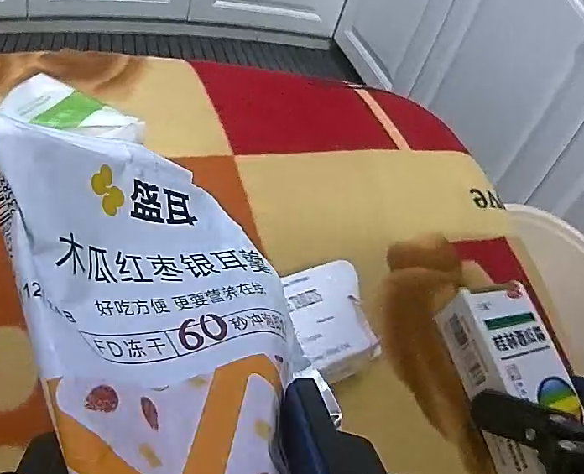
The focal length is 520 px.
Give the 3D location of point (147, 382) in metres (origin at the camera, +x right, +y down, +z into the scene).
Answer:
(-0.027, 0.027, 0.092)

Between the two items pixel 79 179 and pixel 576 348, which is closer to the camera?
pixel 79 179

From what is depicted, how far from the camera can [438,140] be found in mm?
393

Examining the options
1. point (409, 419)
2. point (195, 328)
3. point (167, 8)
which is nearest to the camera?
point (195, 328)

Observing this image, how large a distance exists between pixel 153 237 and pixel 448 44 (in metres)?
1.129

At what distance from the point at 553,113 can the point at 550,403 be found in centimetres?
76.3

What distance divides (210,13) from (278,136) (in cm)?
122.1

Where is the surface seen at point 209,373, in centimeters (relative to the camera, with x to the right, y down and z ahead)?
(-1.6, 2.7, 10.0)

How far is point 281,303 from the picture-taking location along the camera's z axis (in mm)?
127

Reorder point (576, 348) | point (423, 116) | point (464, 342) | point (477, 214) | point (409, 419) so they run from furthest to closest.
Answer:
point (576, 348) > point (423, 116) > point (477, 214) > point (464, 342) > point (409, 419)

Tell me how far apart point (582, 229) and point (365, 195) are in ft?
2.132

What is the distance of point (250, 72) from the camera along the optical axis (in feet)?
1.231

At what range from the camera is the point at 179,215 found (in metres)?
0.121

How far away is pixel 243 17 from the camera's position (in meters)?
1.426

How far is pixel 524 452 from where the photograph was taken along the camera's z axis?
0.203 meters

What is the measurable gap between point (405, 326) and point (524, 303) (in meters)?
0.068

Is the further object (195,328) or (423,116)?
(423,116)

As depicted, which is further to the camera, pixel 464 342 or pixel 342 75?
pixel 342 75

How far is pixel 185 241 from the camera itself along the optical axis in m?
0.118

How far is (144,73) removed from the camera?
1.094 ft

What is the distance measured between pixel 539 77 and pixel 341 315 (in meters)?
0.833

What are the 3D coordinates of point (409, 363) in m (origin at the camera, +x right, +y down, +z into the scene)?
(0.058, 0.060, 0.242)

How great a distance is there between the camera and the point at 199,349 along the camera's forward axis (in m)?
0.103
